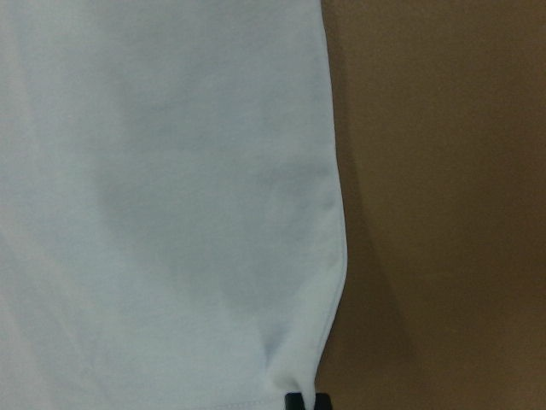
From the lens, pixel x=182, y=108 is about 177mm away.
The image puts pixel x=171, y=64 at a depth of 177mm.
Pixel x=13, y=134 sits 190mm from the camera.
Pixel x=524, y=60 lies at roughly 156mm from the camera.
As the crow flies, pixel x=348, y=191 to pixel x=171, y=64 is 97mm.
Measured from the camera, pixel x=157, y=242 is 184mm away.
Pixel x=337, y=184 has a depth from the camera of 170mm.
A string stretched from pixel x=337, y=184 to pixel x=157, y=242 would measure 87mm.
